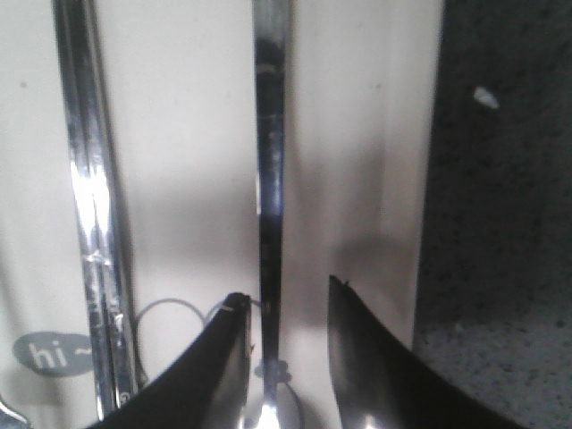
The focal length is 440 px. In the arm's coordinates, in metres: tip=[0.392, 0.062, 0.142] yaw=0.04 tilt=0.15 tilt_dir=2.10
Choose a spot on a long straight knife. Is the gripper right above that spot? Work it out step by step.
Long straight knife: at (74, 15)
Going straight down, the gripper lands at: (298, 294)
Offset right in the picture ≈ -0.053 m
Offset up in the picture ≈ 0.080 m
Picture right, in the arm's axes = (cos(yaw), sin(yaw)) = (cos(0.04), sin(0.04)) = (0.999, 0.040)
Picture up, in the arm's axes = (-sin(yaw), cos(yaw)) = (-0.040, 0.999)
Move = offset right · picture right + offset up · picture up = -0.053 · (0.999, 0.040) + 0.080 · (-0.040, 0.999) = (-0.056, 0.078) m
Target = tip + move = (0.392, 0.062) + (-0.056, 0.078) = (0.336, 0.140) m
Distance to move = √((-0.056)² + 0.078²) = 0.096 m
Lined up (within 0.02 m)? 0.096 ≥ 0.02, so no
